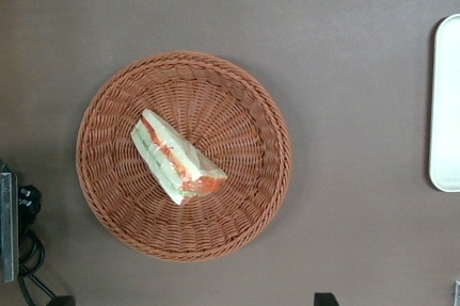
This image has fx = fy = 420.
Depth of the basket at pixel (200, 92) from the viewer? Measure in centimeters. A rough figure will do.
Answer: It's roughly 59 cm from the lens.
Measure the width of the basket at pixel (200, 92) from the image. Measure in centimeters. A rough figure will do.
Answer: Just about 29 cm.
